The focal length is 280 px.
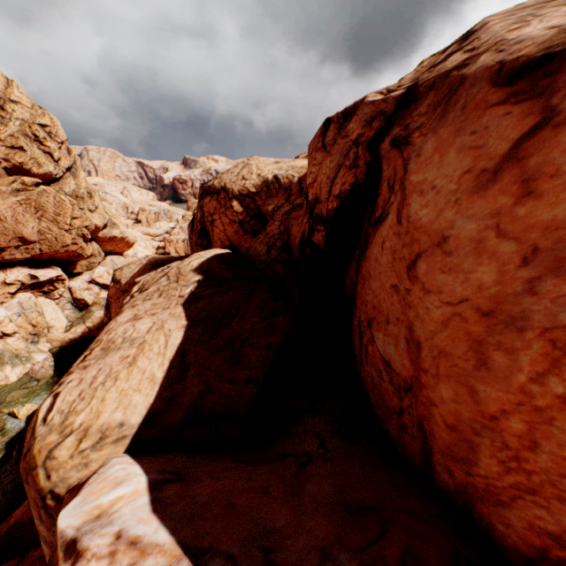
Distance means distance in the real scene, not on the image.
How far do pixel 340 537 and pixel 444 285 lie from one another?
195 inches

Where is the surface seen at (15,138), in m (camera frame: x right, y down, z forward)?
(-33.65, -18.19, 35.59)

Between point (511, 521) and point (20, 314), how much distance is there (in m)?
46.6

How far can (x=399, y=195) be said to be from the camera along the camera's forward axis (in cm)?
766

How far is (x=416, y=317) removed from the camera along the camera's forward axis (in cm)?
634

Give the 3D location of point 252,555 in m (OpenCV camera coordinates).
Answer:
(-0.49, 4.38, 4.54)

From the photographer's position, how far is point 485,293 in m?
4.69

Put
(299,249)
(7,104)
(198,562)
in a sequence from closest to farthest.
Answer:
(198,562)
(299,249)
(7,104)

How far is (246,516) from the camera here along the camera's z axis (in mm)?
5336

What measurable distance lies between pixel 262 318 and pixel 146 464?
5.75 m

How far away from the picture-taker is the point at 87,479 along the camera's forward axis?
685 centimetres

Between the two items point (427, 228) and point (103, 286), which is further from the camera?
point (103, 286)

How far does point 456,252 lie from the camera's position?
17.6 feet

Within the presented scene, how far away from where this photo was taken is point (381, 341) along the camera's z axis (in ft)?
26.5

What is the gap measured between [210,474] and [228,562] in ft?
8.82

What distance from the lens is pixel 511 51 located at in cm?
530

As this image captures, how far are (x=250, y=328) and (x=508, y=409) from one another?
810 cm

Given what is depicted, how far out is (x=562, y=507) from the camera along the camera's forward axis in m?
3.85

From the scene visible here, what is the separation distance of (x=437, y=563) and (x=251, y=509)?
3237 millimetres

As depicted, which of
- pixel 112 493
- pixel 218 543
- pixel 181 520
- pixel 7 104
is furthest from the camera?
pixel 7 104

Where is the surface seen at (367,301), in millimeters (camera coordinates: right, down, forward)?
(2835, 609, 9500)

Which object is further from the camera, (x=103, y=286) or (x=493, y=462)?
(x=103, y=286)

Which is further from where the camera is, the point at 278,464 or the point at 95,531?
the point at 278,464
